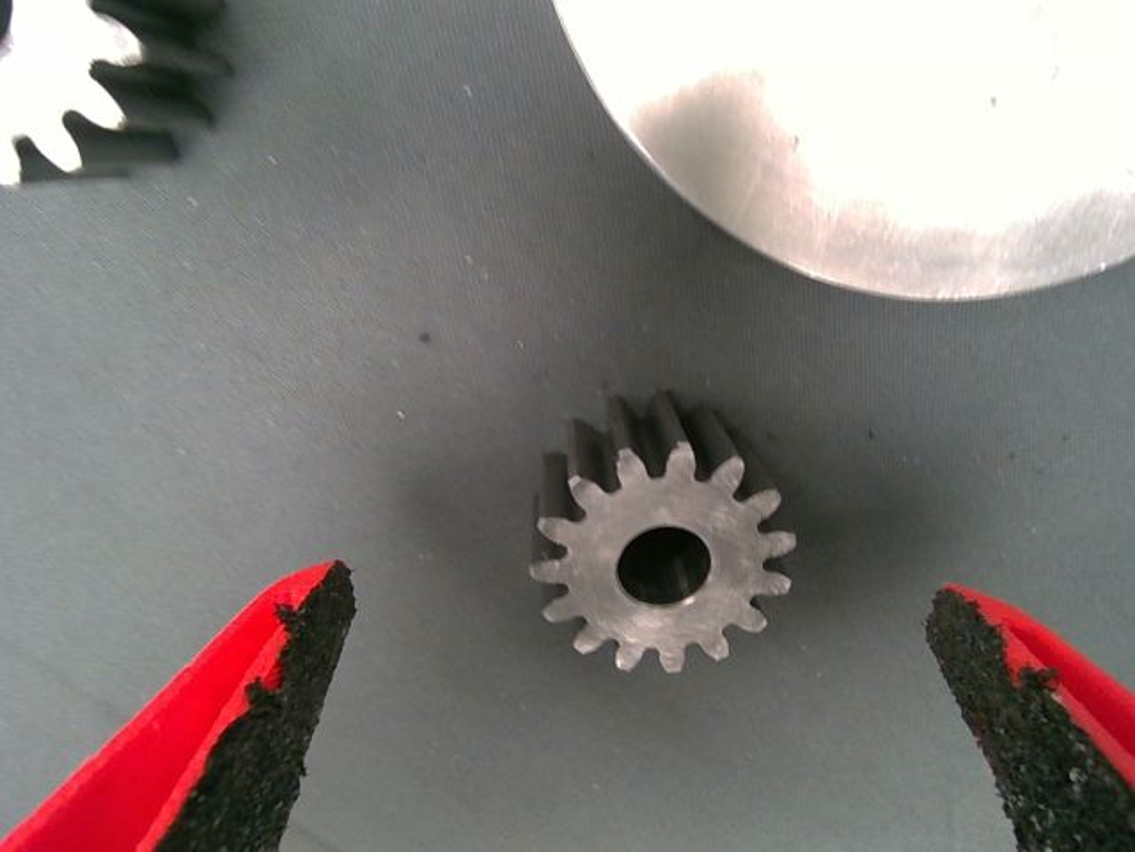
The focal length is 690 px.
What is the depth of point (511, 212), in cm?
10.9
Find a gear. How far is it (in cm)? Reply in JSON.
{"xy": [651, 506], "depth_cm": 10.2}
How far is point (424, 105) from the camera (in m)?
0.102
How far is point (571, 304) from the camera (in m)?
0.116
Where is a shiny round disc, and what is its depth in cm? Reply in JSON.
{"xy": [908, 149], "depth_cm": 9.9}
